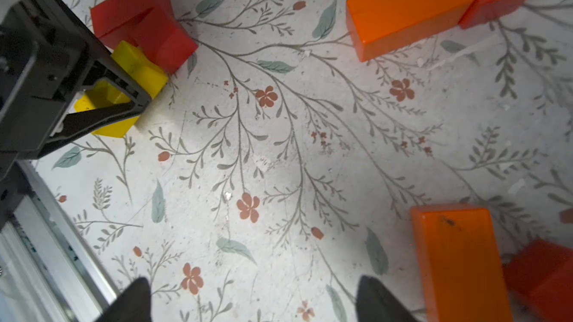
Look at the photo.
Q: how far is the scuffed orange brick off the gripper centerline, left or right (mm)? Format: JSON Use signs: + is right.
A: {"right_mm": 95}
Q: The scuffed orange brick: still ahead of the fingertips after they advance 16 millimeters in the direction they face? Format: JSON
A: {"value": true}
